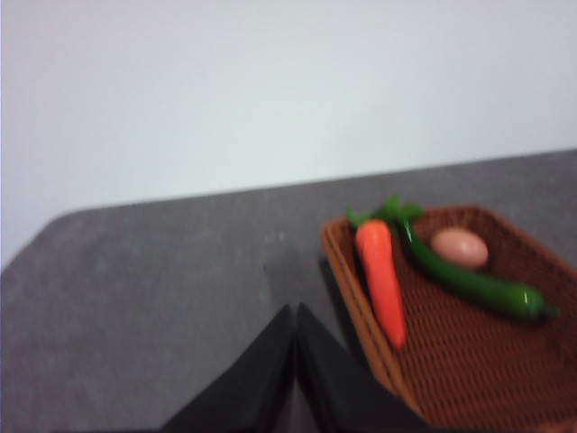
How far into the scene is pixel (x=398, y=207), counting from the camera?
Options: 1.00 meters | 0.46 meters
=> 0.46 meters
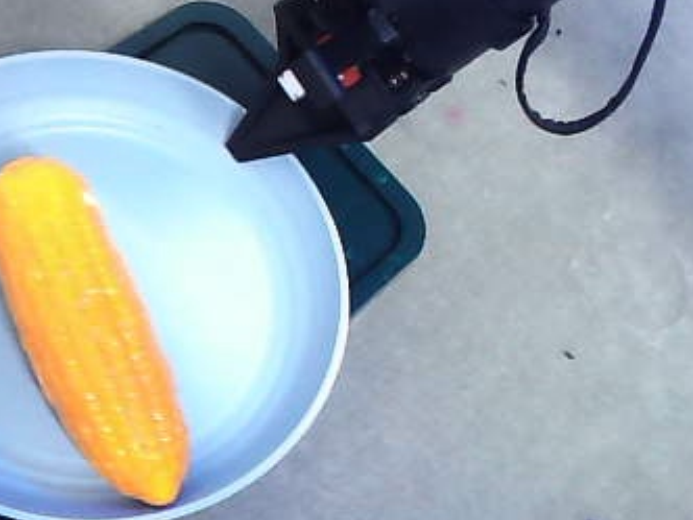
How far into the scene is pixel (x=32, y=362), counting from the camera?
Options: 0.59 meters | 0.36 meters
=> 0.36 meters
